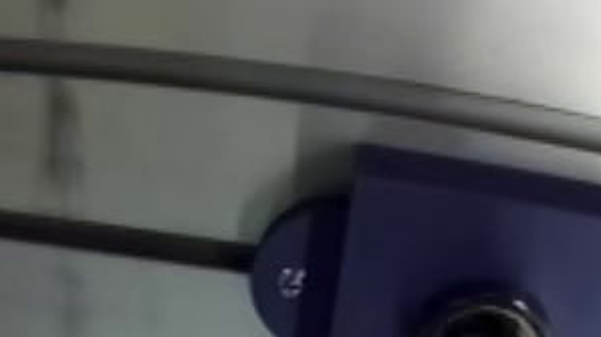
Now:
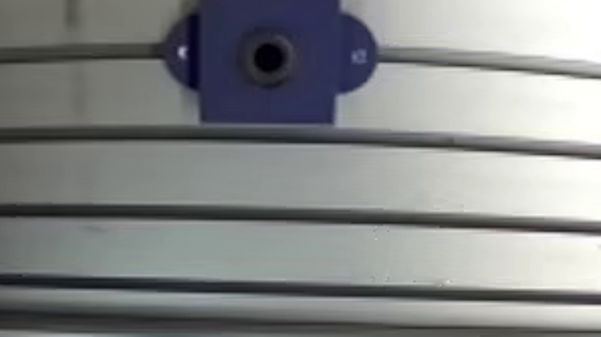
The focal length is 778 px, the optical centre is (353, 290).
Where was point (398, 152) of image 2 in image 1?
out of view
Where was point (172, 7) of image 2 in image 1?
[272, 172]
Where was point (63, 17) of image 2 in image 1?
[41, 155]
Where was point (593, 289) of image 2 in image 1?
out of view
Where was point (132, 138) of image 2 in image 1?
out of view
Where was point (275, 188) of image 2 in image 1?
out of view
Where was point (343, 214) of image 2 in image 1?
out of view
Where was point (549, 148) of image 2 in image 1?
out of view
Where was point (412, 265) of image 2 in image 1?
out of view
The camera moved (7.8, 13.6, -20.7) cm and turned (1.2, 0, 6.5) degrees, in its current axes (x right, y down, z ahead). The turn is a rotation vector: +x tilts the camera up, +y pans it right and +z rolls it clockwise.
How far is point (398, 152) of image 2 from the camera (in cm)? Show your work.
In image 1: out of view, so can't triangulate
Depth ≈ 45.0 cm
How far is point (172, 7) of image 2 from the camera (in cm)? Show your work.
In image 1: (272, 172)
Lens distortion: too large to triangulate
Depth ≈ 40.8 cm
